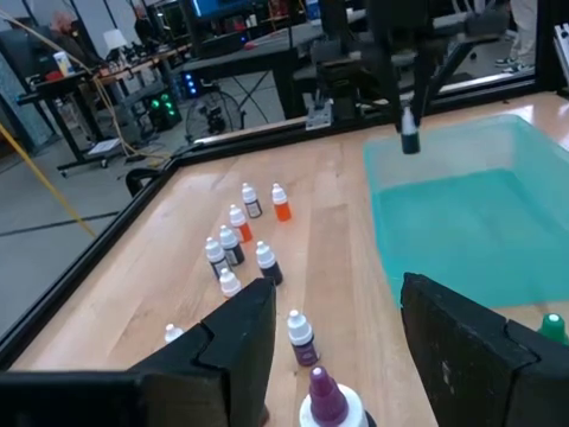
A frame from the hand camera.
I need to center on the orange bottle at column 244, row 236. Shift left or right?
left

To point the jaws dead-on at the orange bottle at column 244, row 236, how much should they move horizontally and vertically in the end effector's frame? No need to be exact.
0.08 meters left, then 0.13 meters down.

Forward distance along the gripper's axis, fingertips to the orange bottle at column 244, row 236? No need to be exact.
0.35 meters forward.

